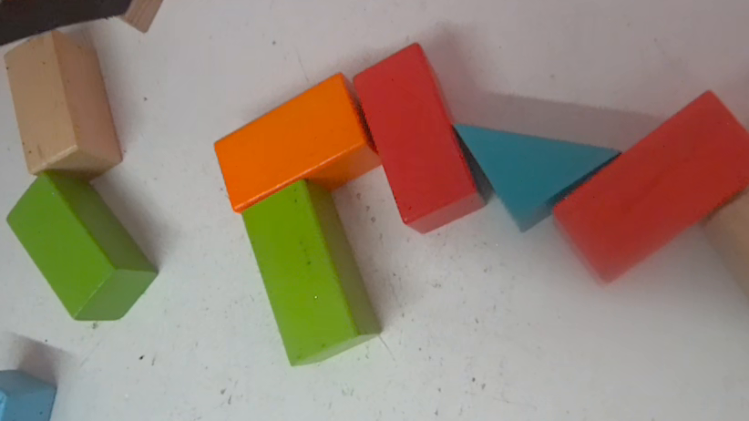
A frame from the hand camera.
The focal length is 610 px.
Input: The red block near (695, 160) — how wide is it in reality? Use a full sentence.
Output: A grasp on the red block near (695, 160) requires a jaw opening of about 2.9 cm.
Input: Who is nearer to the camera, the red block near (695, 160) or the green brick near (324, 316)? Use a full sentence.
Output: In the comparison between the red block near (695, 160) and the green brick near (324, 316), the closer to the camera is the red block.
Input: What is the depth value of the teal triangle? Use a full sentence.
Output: The teal triangle is at a depth of 21.0 cm.
